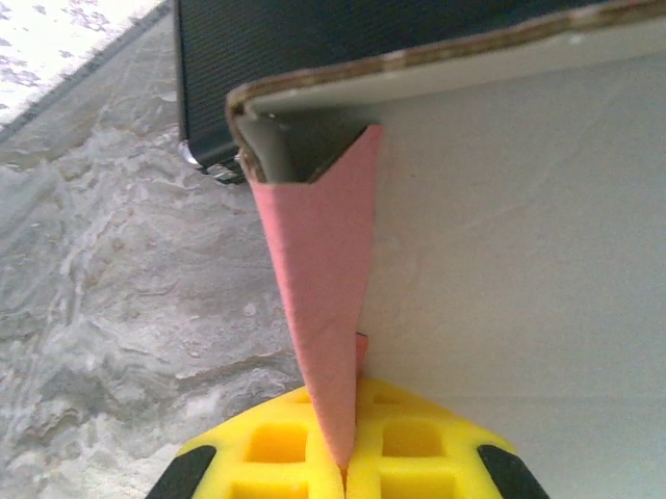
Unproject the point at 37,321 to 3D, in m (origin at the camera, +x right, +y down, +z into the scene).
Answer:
(-0.306, 0.073, 0.411)

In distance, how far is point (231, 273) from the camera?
330 millimetres

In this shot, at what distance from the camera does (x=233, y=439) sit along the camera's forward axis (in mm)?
65

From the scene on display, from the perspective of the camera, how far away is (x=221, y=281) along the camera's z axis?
33.2 centimetres

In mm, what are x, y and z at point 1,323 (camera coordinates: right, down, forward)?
(-361, 79, 433)

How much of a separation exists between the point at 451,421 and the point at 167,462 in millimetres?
321

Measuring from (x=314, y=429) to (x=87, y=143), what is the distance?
0.480 m

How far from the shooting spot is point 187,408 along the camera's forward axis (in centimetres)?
31.9

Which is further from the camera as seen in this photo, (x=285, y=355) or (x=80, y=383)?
(x=80, y=383)

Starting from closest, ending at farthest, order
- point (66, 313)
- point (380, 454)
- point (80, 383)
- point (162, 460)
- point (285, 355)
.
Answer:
1. point (380, 454)
2. point (285, 355)
3. point (162, 460)
4. point (80, 383)
5. point (66, 313)

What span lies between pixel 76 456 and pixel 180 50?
1.163 ft

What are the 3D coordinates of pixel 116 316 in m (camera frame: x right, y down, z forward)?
(-0.203, 0.061, 0.370)

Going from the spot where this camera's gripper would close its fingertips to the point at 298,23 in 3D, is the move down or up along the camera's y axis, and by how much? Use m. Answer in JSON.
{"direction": "up", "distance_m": 0.187}

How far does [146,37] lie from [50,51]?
120mm

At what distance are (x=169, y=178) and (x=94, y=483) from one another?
0.892ft

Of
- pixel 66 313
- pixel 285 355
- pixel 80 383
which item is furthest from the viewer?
pixel 66 313

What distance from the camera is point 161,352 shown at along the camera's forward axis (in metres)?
0.341

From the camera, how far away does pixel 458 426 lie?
0.068 m

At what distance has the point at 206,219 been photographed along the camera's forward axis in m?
0.351

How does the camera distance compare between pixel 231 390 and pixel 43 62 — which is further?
pixel 43 62

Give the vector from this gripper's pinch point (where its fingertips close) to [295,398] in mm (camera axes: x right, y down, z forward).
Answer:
(-10, -6, -13)

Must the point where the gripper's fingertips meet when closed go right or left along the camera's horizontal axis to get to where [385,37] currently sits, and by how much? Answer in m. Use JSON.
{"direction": "right", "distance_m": 0.027}

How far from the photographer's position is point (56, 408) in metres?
0.376

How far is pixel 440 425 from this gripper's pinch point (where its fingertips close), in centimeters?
2.9

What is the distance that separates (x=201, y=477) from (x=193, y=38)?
32.9 cm

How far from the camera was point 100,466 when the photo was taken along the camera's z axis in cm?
34.2

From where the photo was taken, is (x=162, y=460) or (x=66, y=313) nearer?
(x=162, y=460)
